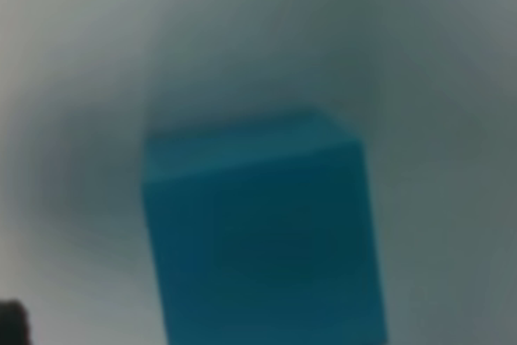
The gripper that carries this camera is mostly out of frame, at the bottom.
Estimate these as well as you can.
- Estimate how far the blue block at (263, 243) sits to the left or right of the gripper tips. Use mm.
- 11 millimetres left
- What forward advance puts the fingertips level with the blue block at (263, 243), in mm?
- 33 millimetres
